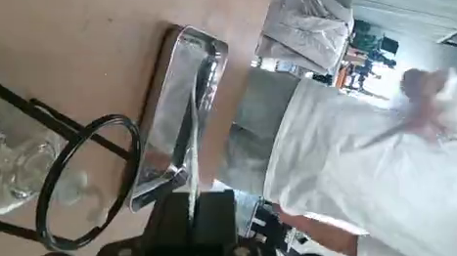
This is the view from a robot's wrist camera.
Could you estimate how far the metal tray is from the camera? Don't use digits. Fifty-six centimetres
